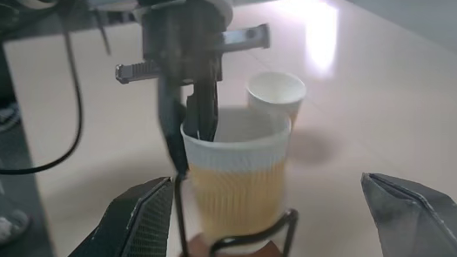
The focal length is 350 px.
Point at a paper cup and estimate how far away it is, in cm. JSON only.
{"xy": [273, 91], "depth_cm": 40.5}
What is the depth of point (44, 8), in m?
0.260
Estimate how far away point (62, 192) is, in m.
0.369
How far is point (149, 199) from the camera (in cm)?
8.1
